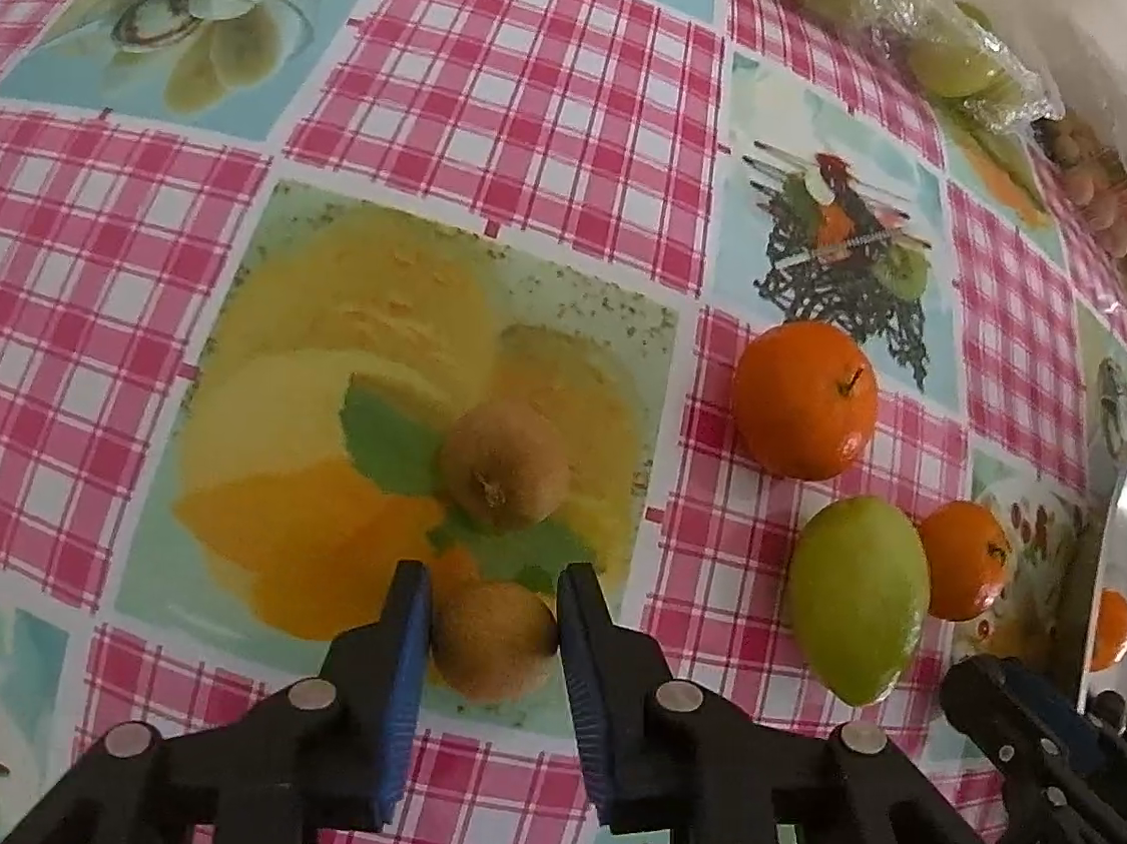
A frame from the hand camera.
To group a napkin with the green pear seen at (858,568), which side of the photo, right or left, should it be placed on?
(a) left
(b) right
b
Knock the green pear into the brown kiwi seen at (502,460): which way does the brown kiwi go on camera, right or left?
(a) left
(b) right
a
